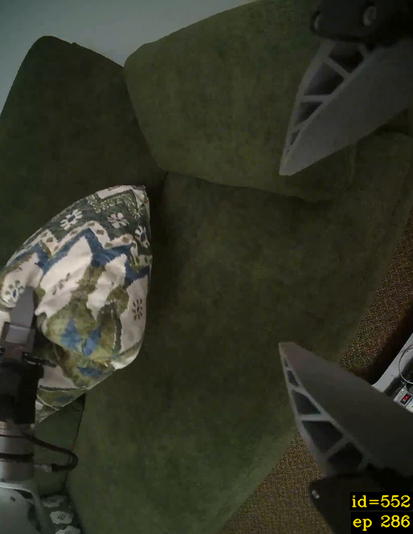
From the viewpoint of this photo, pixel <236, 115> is 337 mm away.
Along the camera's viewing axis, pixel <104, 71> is 532 mm out.
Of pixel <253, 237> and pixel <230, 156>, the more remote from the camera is pixel <253, 237>.
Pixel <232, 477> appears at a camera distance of 457 mm.
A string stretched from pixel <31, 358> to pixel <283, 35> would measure 483 mm.
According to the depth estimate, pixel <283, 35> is 234 mm from the camera.
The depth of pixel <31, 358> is 276 mm.
